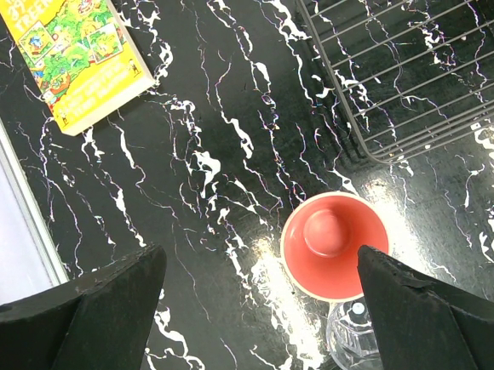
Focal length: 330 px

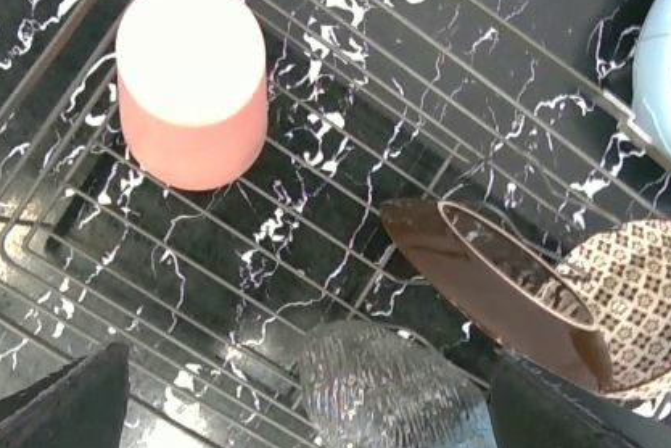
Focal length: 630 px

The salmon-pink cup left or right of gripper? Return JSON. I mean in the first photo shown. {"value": "right"}
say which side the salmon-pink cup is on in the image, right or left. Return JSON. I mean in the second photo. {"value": "left"}
